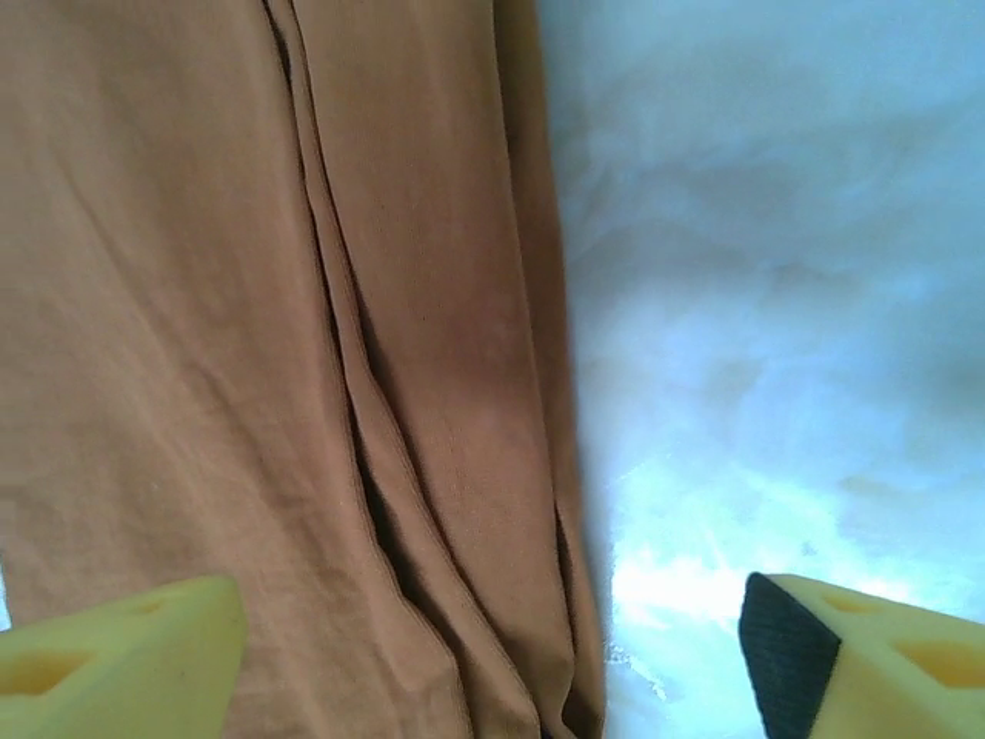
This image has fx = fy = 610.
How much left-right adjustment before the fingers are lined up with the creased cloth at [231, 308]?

82 mm to the left

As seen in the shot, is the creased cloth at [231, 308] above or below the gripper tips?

Above

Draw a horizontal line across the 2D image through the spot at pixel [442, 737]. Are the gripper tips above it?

Yes

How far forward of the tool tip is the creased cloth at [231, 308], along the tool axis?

About 111 mm

